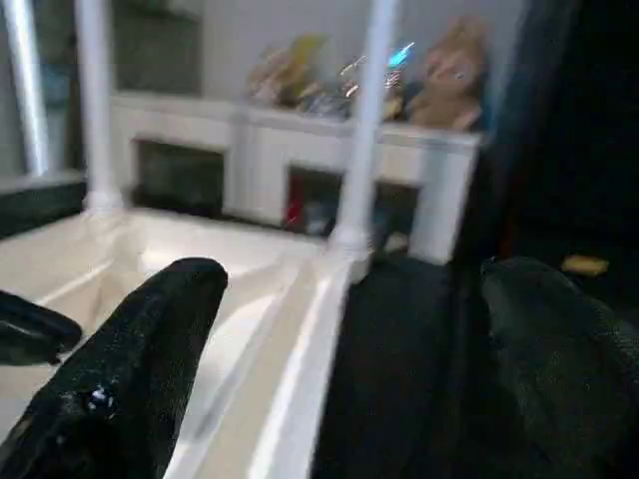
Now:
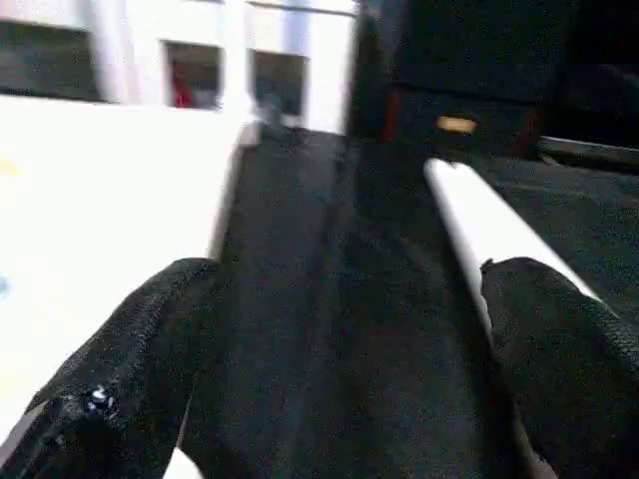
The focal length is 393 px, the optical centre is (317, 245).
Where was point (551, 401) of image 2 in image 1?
on the gripper
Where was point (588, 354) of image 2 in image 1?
on the gripper
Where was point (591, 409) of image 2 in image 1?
on the gripper
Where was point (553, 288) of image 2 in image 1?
on the gripper
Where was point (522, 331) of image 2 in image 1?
on the gripper
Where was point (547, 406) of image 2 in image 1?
on the gripper
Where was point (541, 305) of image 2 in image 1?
on the gripper
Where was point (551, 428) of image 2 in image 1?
on the gripper
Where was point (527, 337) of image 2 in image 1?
on the gripper
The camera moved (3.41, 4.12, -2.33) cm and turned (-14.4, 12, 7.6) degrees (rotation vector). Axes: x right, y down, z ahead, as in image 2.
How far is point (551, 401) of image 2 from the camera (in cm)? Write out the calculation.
In image 1: it moves with the camera, so can't triangulate
Depth by eye ~ 6.8 cm
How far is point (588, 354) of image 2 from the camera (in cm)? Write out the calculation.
In image 1: it moves with the camera, so can't triangulate
Depth by eye ~ 6.2 cm
